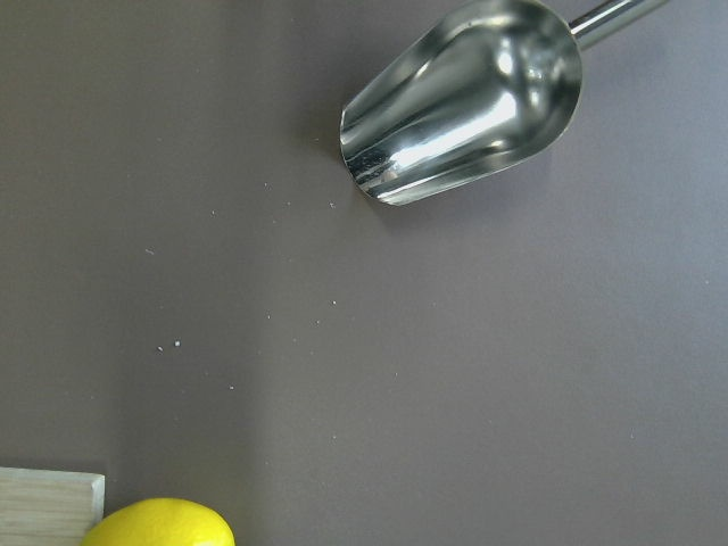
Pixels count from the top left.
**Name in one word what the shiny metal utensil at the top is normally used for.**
Scooping

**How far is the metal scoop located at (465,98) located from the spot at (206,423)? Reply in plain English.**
The spot at (206,423) lies at a distance from the metal scoop located at (465,98) of about 25.9cm.

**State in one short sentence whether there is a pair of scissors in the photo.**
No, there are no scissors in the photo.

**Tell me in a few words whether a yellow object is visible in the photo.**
Yes, a yellow object.

